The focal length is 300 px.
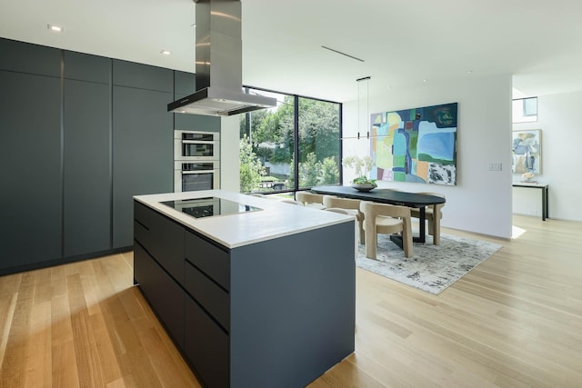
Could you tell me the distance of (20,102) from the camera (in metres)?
3.38

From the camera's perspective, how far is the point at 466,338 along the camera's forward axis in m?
2.21

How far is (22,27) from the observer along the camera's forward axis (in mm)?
3035

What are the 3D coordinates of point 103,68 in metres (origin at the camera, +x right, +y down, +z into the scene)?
(-2.43, -1.62, 3.89)

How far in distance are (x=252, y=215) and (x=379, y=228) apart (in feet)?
7.70

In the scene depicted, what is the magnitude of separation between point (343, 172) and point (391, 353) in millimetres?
5680

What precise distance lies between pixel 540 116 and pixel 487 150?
2.91 meters

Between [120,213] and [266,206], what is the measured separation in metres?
2.71

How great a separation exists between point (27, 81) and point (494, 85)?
21.1 feet

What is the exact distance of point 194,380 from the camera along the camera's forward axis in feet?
5.92

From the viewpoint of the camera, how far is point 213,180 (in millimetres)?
4918

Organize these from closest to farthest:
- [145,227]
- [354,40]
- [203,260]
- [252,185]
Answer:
[203,260]
[145,227]
[354,40]
[252,185]

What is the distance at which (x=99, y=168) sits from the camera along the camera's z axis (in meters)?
3.93

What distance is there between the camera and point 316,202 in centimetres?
453

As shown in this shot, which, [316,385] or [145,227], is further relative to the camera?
[145,227]

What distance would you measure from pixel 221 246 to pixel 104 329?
162 cm

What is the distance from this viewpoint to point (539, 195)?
6.59m

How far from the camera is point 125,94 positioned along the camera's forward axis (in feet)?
13.4

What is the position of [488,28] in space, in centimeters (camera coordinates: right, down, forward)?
(205, -172, 312)

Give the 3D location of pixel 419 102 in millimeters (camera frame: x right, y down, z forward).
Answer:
(2464, -1759, 5766)

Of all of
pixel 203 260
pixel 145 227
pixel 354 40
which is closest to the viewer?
pixel 203 260

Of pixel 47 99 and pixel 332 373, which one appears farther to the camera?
pixel 47 99

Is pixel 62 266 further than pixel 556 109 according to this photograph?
No
